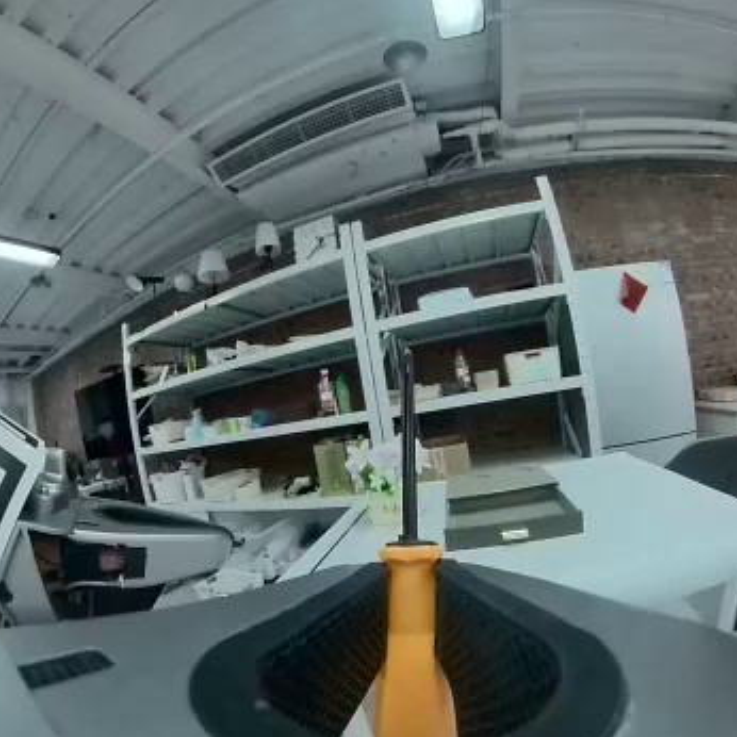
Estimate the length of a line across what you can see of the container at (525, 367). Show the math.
Actual span ≈ 24.4 cm
Edge pixels: (505, 370), (558, 362)
Span in pixels = √((558 − 505)² + (370 − 362)²) = 54 px
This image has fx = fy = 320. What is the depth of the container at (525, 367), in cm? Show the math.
Depth = focal length × actual span ÷ span in pixels = 320 × 24.4 ÷ 54 = 144.6 cm
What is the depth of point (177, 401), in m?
2.561
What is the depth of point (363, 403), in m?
2.233
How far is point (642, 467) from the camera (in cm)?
71.4
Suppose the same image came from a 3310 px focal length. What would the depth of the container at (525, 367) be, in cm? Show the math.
Depth = focal length × actual span ÷ span in pixels = 3310 × 24.4 ÷ 54 = 1495.6 cm
